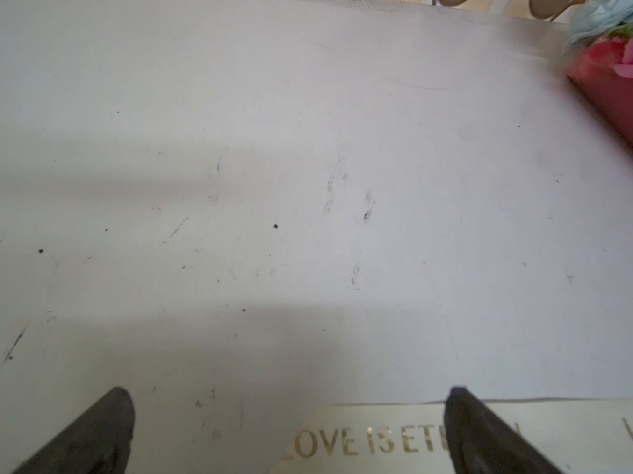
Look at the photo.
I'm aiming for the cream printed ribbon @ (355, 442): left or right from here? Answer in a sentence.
I'm going with right.
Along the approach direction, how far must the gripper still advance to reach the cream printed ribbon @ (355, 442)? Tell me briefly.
0.7 inches or so.
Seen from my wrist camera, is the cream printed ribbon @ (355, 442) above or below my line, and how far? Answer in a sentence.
Go 1.9 inches down.
